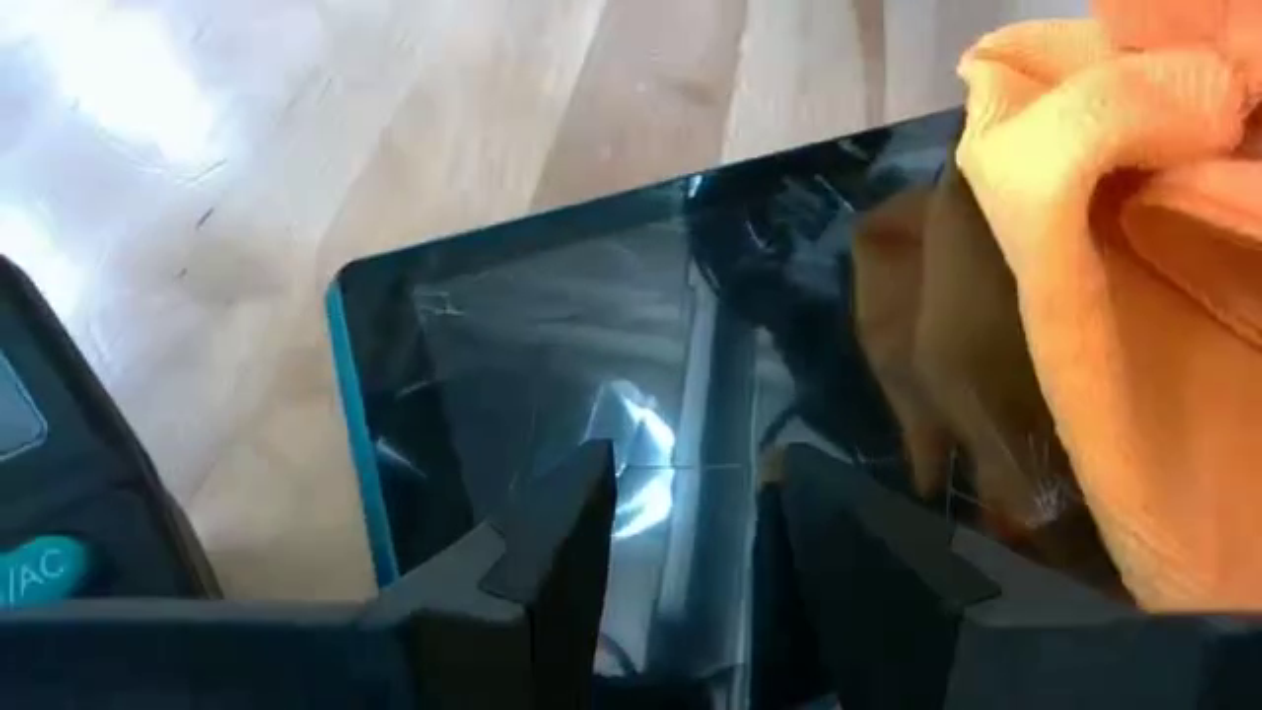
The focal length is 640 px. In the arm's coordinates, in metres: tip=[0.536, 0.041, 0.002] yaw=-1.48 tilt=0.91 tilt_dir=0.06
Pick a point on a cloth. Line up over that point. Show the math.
Cloth: pixel (1168, 263)
Going straight down, the gripper lands at: (685, 500)
Error right in the picture: about 0.111 m
Error up in the picture: about 0.053 m
Picture right, in the arm's axes = (cos(yaw), sin(yaw)) = (cos(-1.48), sin(-1.48)) = (0.091, -0.996)
Picture up, in the arm's axes = (-sin(yaw), cos(yaw)) = (0.996, 0.091)
Move = error right * picture right + error up * picture up = 0.111 * (0.091, -0.996) + 0.053 * (0.996, 0.091) = (0.063, -0.106) m
Goal = tip + move = (0.536, 0.041) + (0.063, -0.106) = (0.599, -0.065) m
Length of the move = sqrt(0.063^2 + (-0.106)^2) = 0.123 m
Lined up before moving (within 0.02 m)? 0.123 >= 0.02, so no
